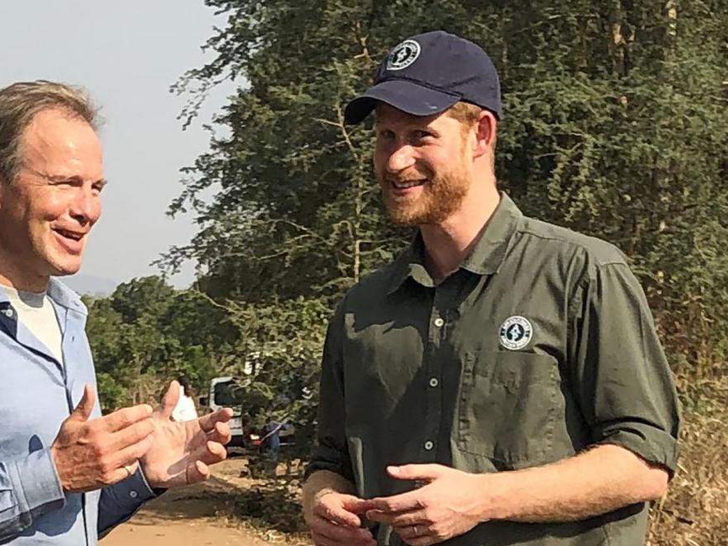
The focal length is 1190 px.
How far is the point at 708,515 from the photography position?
24.1 feet

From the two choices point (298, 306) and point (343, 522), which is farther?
point (298, 306)

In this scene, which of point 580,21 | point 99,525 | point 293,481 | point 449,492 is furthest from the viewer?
point 293,481

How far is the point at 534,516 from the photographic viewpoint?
2.45 m

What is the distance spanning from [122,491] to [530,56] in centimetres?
913

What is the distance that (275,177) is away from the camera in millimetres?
13291

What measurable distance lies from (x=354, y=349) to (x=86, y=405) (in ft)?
2.20

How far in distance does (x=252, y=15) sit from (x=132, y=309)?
1475 inches

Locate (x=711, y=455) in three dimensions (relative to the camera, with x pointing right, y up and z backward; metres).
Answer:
(2.29, -1.21, -7.97)

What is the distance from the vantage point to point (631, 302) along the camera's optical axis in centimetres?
254

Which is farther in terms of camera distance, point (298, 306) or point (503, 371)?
point (298, 306)

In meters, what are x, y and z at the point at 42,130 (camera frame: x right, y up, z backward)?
(-0.72, 0.32, -2.66)

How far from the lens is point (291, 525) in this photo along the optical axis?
14008 millimetres

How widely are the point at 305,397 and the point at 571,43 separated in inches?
178

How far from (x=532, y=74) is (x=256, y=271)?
13.4 feet

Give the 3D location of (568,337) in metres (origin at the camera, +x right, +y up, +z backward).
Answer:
(0.43, -0.14, -2.55)

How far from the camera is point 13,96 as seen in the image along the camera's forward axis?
8.85ft

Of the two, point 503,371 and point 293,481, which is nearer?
point 503,371

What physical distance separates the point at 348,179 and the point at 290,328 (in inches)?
65.6

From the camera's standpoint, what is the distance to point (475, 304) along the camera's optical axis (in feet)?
8.69

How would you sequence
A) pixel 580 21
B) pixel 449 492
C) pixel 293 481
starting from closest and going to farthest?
pixel 449 492 < pixel 580 21 < pixel 293 481

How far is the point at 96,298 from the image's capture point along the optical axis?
32263 millimetres

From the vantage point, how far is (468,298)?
8.73 feet
